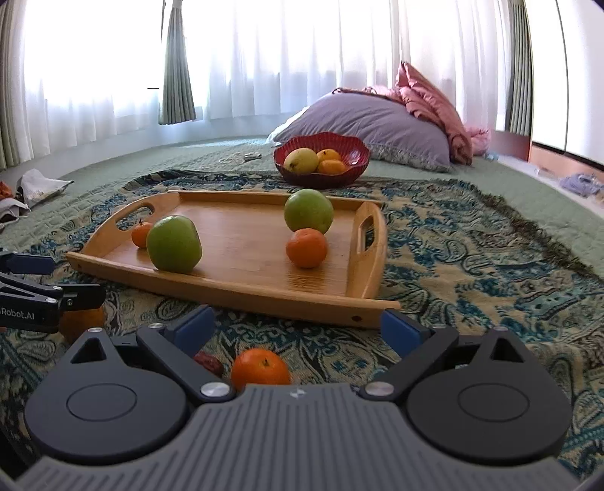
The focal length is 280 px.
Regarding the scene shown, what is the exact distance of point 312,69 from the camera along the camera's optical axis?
1447mm

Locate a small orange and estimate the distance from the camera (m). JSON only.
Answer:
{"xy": [261, 368], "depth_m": 0.148}

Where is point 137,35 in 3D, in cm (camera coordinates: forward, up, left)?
(118.5, 127.8, 100.1)

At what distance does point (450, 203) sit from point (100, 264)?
1.791 feet

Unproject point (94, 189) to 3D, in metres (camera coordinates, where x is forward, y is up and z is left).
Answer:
(0.655, 0.150, 0.596)

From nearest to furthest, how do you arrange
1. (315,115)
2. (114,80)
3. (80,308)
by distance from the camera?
(80,308), (315,115), (114,80)

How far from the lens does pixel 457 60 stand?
120.2 centimetres

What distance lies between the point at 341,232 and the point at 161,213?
283 millimetres

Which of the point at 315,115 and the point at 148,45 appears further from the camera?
the point at 148,45

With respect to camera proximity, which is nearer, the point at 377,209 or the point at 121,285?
the point at 121,285

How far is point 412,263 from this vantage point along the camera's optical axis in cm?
28.2

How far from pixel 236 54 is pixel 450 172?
4.823 feet

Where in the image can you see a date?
[210, 363]

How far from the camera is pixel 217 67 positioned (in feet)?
5.01

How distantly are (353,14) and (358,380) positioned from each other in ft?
5.85

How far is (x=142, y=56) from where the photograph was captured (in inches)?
50.54

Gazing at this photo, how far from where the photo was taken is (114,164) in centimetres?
109.0

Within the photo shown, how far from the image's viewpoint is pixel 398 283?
25.2 centimetres

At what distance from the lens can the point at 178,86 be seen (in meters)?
1.47
